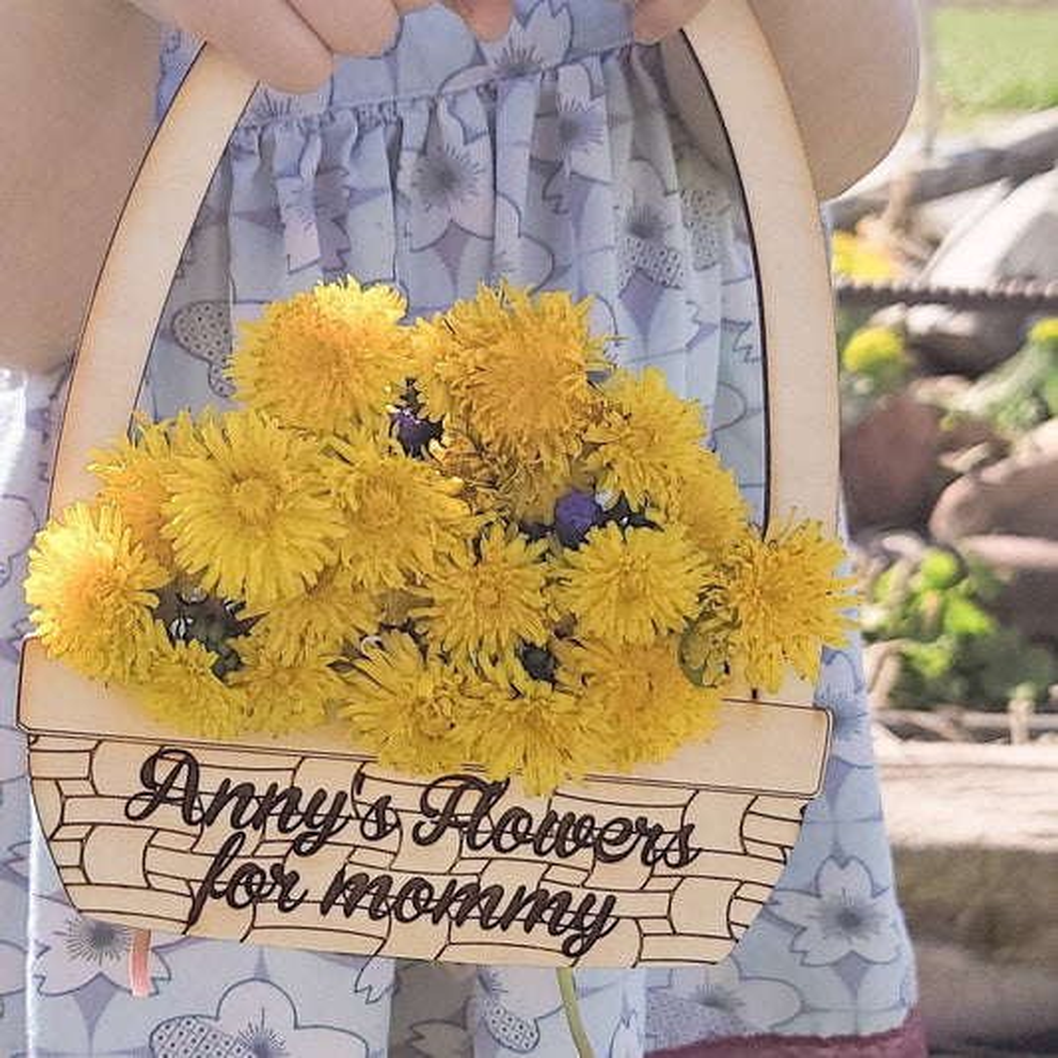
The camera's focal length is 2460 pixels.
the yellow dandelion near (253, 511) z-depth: 529mm
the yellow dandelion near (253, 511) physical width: 41mm
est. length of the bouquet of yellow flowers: 179mm
